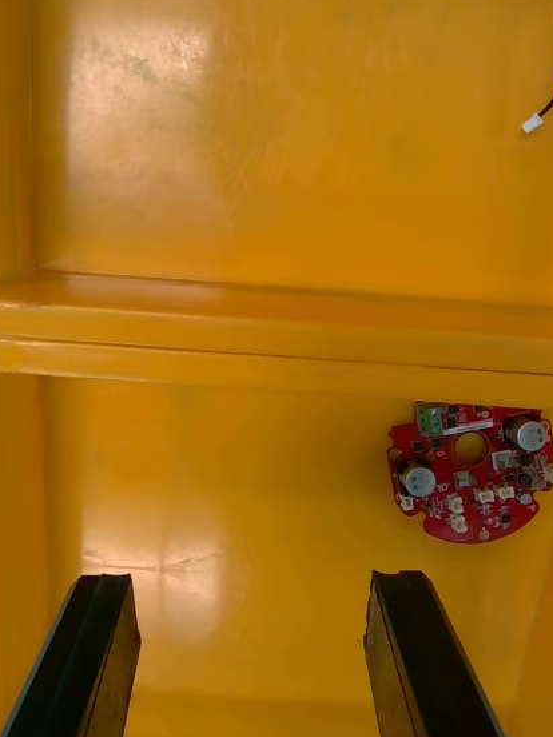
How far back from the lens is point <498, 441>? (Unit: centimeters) Close to 29.6 centimeters.
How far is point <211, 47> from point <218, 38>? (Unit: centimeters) Approximately 0.5 centimeters.
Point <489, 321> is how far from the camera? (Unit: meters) I'd estimate 0.245 meters.
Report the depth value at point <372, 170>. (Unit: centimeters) Around 25.8 centimeters.
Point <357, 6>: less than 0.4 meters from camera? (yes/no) yes
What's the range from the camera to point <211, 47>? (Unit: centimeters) It's roughly 23.9 centimeters from the lens.
